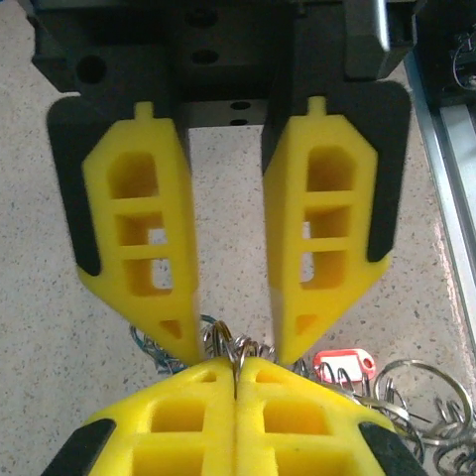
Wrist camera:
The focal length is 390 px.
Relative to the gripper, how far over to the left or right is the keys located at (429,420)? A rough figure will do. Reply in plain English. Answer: 13 centimeters right, approximately.
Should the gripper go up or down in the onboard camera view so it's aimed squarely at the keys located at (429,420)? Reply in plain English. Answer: Down, as the camera sees it.
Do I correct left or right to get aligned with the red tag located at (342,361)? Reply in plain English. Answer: right
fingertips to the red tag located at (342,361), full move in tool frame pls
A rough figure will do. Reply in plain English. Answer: Shift 7 centimeters right, 13 centimeters down and 14 centimeters forward.
